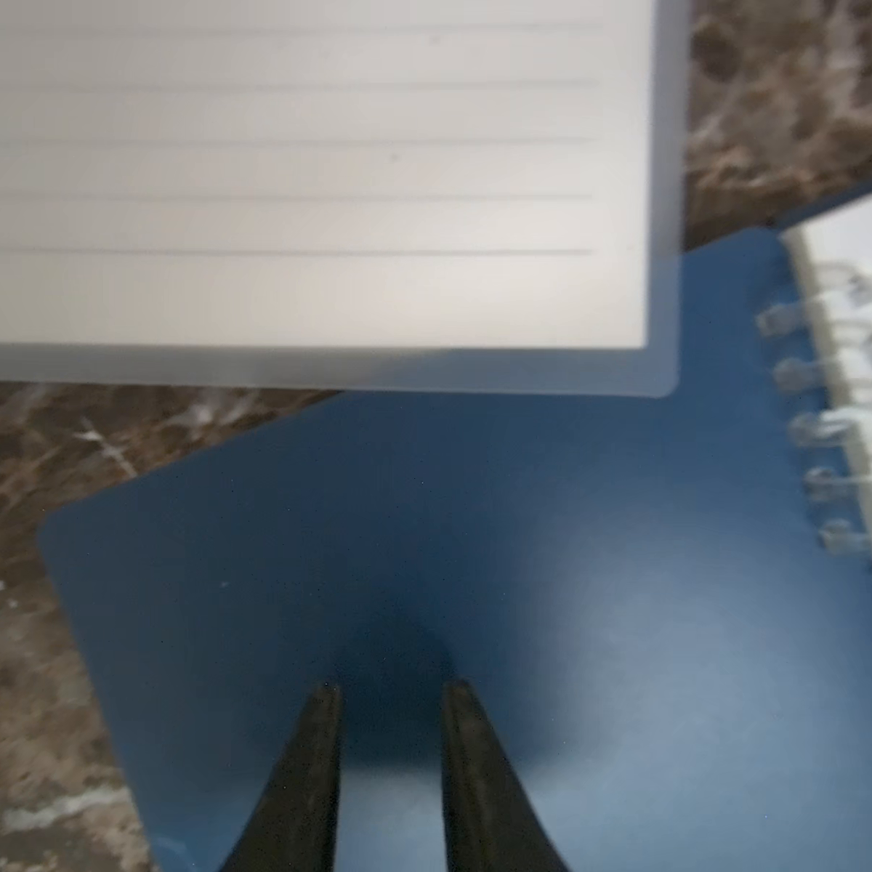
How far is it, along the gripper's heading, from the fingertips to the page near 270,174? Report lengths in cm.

About 3.4 cm, forward only.

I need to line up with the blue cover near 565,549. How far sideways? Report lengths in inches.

Close to 1.3 in to the right.

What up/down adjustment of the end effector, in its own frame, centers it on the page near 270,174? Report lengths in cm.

The gripper should go 8.7 cm up.

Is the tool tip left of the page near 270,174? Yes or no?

no

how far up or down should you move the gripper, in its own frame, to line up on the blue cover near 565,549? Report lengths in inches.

Move 1.1 in up.

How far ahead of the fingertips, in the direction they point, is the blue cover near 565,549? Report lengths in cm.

That'd be 1.2 cm.

